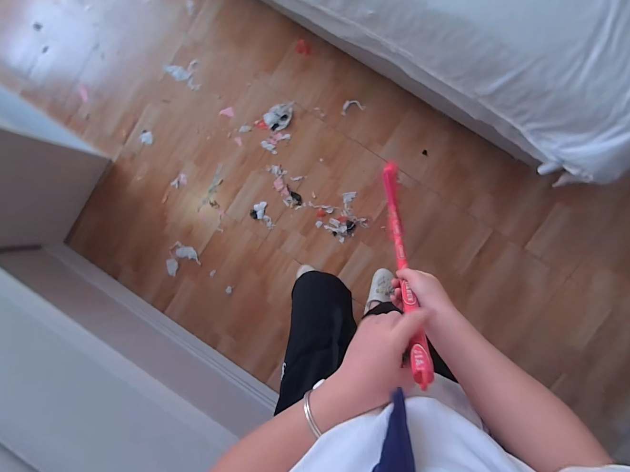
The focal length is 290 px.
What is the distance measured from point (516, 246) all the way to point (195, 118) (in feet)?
5.006

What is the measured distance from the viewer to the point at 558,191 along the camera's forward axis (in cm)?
118.3

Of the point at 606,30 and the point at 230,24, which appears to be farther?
the point at 230,24

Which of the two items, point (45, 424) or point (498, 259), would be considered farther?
point (498, 259)

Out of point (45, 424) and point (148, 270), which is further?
point (148, 270)

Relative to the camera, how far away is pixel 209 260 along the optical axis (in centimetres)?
134.1

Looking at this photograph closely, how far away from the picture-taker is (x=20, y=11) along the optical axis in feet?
4.056

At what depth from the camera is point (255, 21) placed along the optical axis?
4.047ft

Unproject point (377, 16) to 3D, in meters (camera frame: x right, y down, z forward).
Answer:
(0.178, -0.628, 0.818)

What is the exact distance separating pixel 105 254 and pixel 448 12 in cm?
155.7

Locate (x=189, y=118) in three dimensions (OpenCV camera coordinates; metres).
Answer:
(-0.576, -0.538, 1.303)

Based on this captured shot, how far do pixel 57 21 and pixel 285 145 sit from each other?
1.156m

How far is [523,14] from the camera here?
68.5 centimetres

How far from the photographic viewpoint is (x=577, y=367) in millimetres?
1223

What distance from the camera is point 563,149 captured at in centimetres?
80.2

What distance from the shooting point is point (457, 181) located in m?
1.284

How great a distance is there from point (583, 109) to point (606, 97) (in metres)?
0.045

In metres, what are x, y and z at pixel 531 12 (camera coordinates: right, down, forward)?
(0.520, -0.537, 0.685)

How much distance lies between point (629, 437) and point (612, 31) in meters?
1.566

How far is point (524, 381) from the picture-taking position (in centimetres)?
33.9

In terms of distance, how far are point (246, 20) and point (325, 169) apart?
726 millimetres
